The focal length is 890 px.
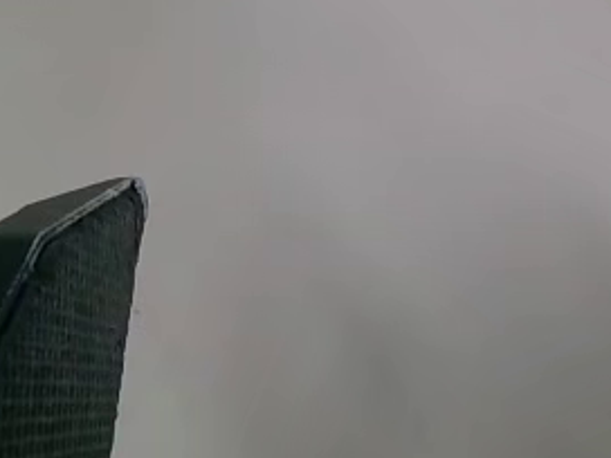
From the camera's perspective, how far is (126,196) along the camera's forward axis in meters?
0.099

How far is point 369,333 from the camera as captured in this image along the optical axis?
0.595ft

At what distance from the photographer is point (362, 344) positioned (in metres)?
0.180

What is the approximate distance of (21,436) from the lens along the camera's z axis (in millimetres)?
71

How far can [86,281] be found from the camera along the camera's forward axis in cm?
8.5

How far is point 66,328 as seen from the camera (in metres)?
0.079

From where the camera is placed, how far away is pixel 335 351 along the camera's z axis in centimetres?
17.9

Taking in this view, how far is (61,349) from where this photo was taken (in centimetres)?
7.8

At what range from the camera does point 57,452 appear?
3.02 inches
